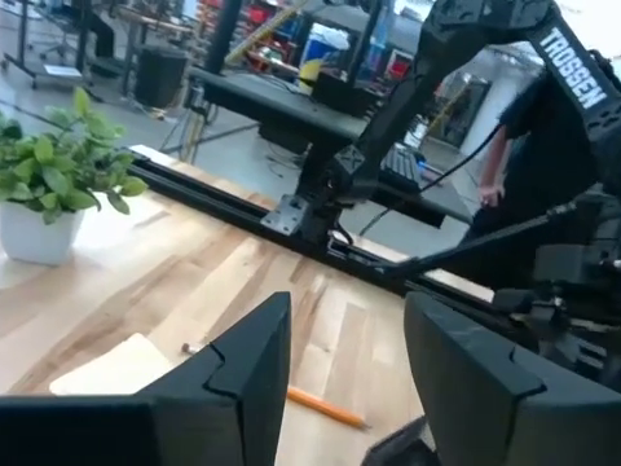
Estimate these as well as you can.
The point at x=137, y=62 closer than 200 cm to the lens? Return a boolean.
False

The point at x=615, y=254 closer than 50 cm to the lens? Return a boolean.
True

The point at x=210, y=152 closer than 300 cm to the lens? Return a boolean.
False

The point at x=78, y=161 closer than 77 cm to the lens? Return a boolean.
True

